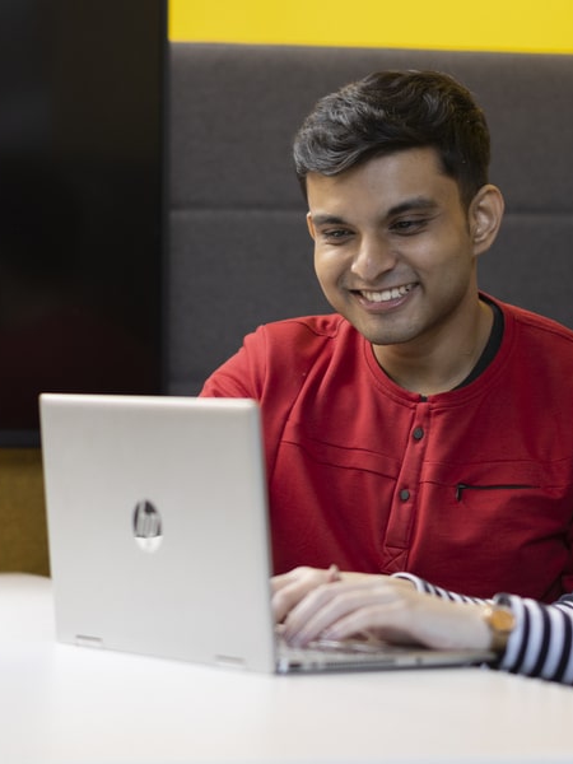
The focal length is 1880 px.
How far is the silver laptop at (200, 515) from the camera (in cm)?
154.8
